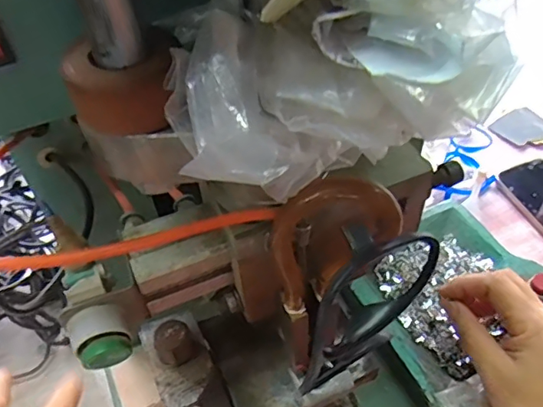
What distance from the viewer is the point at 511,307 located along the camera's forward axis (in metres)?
0.338

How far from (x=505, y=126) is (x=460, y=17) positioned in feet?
2.083

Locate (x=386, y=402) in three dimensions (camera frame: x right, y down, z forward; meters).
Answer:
(0.092, 0.158, 0.397)

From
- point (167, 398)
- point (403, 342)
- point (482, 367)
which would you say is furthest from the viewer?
point (403, 342)

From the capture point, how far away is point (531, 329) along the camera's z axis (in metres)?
0.329

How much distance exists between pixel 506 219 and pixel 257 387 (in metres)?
0.421

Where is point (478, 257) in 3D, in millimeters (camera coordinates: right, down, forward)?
(192, 50, 456)

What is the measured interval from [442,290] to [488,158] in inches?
12.30

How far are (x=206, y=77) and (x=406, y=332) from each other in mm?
336

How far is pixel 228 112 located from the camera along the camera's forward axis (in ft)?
0.412

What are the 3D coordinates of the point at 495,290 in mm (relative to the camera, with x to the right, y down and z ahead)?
(158, 61, 346)

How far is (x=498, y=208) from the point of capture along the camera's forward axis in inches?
22.90

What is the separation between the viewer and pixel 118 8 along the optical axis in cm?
13.9

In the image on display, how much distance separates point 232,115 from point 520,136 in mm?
637

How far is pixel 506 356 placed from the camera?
337 millimetres

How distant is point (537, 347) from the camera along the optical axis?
0.326m

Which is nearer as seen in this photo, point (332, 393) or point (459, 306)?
point (332, 393)

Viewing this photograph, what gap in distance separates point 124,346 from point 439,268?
32.4 centimetres

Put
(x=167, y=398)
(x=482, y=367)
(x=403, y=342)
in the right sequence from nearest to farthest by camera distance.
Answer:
(x=167, y=398) → (x=482, y=367) → (x=403, y=342)

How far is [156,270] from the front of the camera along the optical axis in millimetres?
208

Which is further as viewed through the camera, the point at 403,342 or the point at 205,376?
the point at 403,342

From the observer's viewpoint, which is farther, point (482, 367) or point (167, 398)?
point (482, 367)

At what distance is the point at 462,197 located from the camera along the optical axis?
1.845ft
